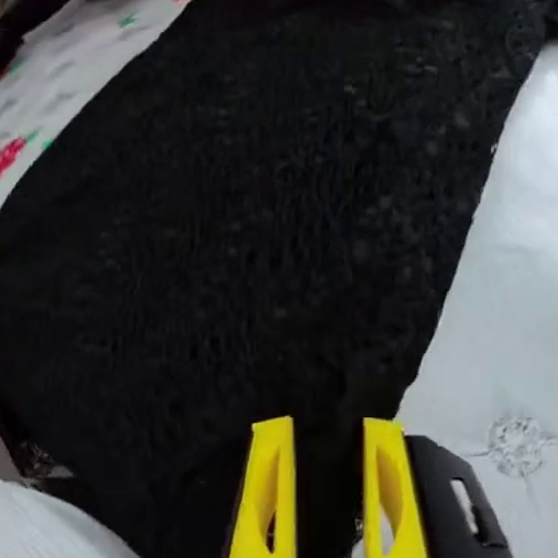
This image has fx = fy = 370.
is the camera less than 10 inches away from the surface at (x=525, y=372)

yes

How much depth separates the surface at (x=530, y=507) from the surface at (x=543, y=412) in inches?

by 1 inch

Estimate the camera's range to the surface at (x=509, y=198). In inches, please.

Approximately 9 inches.

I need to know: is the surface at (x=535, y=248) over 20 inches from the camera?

no

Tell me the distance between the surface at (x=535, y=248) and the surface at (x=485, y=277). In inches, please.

It comes to 2 inches.

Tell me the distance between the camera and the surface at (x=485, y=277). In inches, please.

Close to 8 inches.

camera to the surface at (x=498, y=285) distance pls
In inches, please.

Maybe 8 inches.

